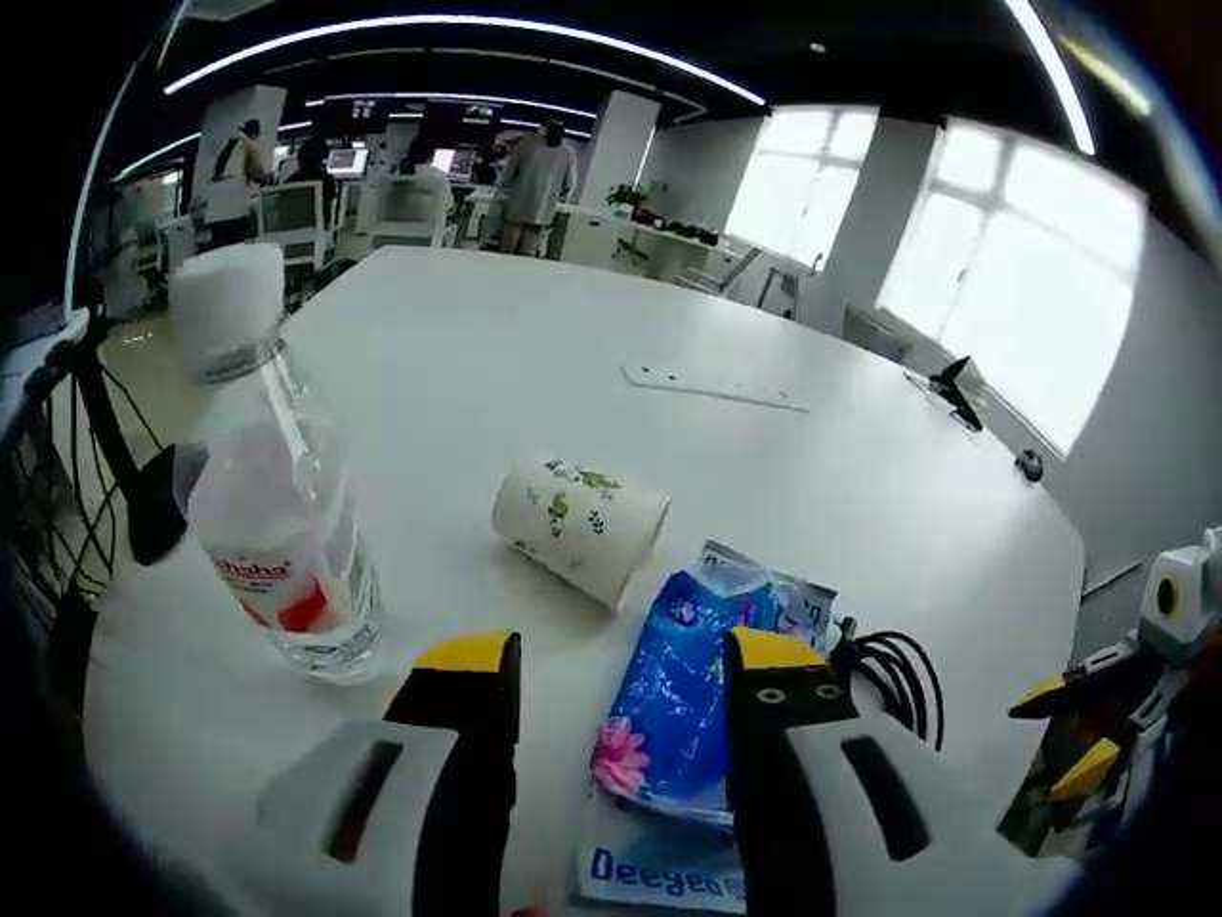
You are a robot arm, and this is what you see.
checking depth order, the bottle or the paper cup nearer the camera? The bottle.
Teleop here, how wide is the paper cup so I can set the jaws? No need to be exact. 0.06 metres.
